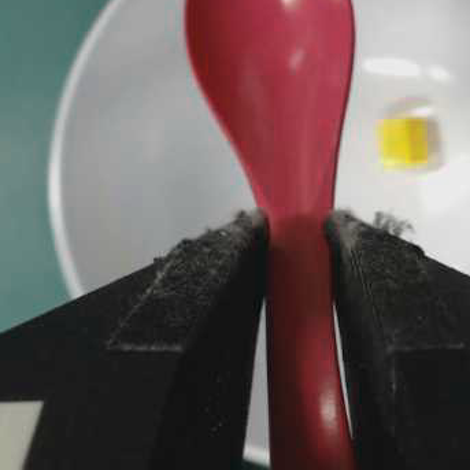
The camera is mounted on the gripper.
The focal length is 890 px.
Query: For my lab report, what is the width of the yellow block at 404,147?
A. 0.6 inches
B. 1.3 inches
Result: A. 0.6 inches
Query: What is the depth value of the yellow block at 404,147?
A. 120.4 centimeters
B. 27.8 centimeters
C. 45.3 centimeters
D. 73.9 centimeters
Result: B. 27.8 centimeters
